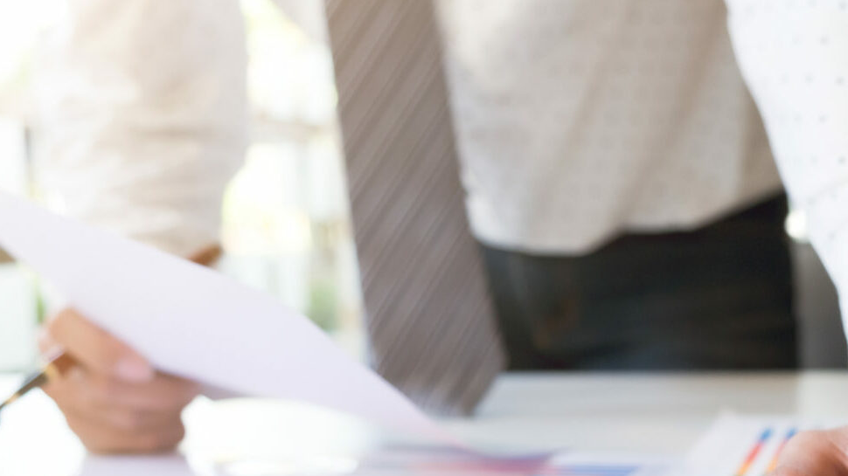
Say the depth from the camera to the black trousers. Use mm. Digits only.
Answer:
1146
